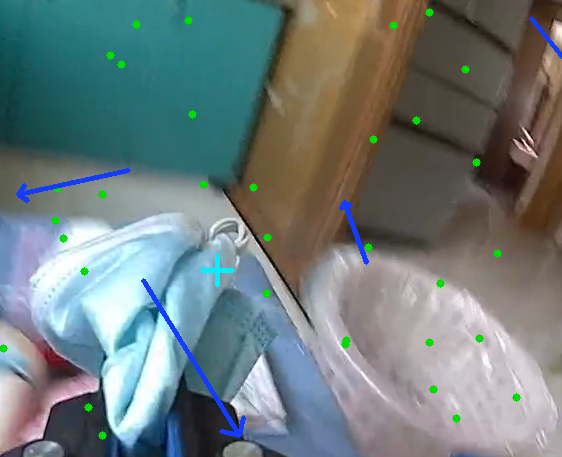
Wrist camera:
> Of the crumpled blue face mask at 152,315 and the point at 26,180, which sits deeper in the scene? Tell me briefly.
Probably the point at 26,180.
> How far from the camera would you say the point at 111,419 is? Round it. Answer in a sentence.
I'd estimate 8 cm.
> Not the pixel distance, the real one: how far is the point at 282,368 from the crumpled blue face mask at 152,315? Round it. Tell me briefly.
roughly 30 cm
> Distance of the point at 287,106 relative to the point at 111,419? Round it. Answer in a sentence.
My estimate is 158 cm.
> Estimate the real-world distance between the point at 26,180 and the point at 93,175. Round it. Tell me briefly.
Around 26 cm, point to point.
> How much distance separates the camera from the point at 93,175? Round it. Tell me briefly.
Looks like 159 cm.
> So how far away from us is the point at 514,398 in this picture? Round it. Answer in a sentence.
That's 46 cm.
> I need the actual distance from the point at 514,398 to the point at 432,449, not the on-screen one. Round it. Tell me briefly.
Just about 20 cm.
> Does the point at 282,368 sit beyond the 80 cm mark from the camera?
no
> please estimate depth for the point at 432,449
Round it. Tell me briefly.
Roughly 32 cm from the viewpoint.
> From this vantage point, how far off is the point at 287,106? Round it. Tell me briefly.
Somewhere near 160 cm.
